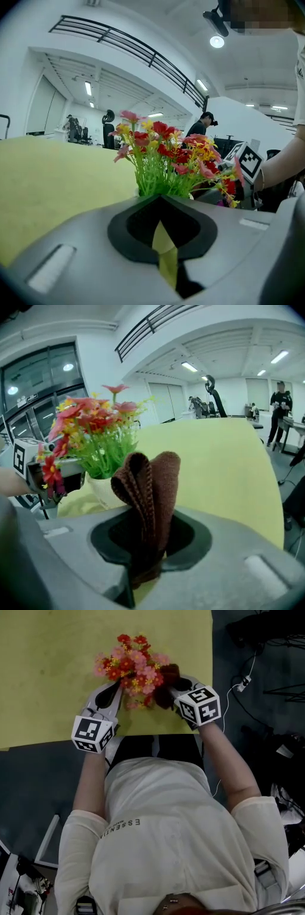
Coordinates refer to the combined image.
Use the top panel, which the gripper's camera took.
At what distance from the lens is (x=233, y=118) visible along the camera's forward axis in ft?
8.431

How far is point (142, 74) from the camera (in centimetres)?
183.7

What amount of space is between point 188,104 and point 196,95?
1158 millimetres

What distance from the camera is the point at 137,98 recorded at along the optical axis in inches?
137.24

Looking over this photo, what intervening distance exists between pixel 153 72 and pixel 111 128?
2.101 m

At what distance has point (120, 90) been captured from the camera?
2985 mm

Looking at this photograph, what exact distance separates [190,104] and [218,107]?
1487mm

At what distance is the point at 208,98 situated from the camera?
3.574m

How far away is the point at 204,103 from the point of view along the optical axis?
3.709 meters

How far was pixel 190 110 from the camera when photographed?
3.024 metres

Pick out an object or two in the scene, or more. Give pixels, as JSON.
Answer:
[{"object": "flowers", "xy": [166, 159]}]

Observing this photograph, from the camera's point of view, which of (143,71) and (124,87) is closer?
(143,71)

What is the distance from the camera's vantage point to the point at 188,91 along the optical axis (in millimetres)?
2992

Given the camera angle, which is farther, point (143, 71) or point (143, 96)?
point (143, 96)

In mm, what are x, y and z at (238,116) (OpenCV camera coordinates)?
(3217, -1365, 2396)

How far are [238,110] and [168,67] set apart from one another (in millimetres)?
3032

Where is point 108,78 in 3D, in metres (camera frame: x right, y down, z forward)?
(-1.498, -2.387, 2.312)
